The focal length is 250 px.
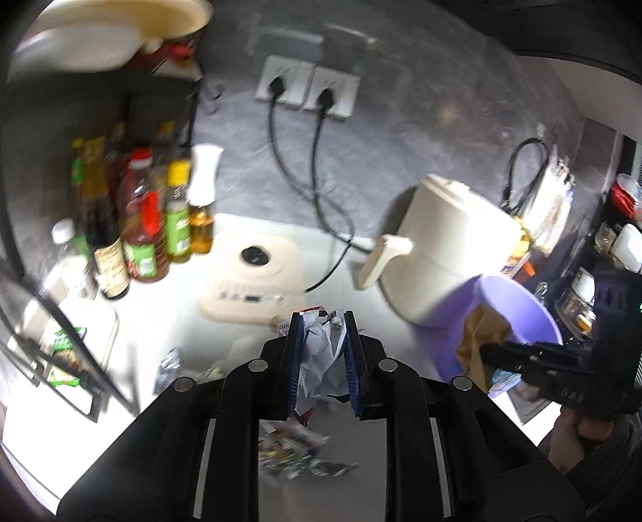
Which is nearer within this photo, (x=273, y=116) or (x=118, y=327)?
(x=118, y=327)

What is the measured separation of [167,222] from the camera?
36.1 centimetres

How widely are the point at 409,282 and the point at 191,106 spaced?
51.4 cm

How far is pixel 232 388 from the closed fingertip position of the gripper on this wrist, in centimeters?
7.1

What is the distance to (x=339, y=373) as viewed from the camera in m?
0.11

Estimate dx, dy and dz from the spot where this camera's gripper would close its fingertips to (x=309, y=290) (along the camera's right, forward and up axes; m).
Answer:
(-0.019, 0.321, -0.024)

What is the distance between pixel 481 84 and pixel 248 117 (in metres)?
0.52

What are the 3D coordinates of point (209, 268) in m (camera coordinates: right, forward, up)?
(-0.187, 0.388, -0.017)

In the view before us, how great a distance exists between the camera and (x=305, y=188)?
490mm

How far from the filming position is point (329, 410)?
0.27 meters

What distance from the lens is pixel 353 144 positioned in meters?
0.45

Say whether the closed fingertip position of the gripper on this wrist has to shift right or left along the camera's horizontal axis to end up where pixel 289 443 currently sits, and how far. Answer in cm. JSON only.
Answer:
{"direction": "left", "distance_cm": 2.9}

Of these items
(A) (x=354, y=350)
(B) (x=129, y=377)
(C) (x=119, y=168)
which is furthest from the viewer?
(C) (x=119, y=168)

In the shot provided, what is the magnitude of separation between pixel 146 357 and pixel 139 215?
0.20 meters

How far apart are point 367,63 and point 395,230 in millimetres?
385

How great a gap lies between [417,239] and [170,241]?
0.44 m

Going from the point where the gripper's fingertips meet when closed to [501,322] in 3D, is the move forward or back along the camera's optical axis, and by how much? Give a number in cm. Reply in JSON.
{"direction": "forward", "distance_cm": 3.2}

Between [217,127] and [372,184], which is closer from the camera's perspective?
[217,127]

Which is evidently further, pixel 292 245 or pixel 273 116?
pixel 292 245

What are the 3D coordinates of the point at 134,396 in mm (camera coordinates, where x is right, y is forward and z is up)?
(-223, 198, -165)

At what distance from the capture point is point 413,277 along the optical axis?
419 mm

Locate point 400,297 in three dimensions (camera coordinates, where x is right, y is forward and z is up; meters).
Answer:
(0.152, 0.448, -0.074)

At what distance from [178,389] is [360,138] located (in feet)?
1.59

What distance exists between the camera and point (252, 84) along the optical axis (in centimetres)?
35.2

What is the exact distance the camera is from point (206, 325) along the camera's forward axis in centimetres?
32.7

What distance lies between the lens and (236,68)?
12.88 inches

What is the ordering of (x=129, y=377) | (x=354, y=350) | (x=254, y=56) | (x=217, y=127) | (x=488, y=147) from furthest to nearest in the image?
(x=488, y=147), (x=217, y=127), (x=254, y=56), (x=129, y=377), (x=354, y=350)
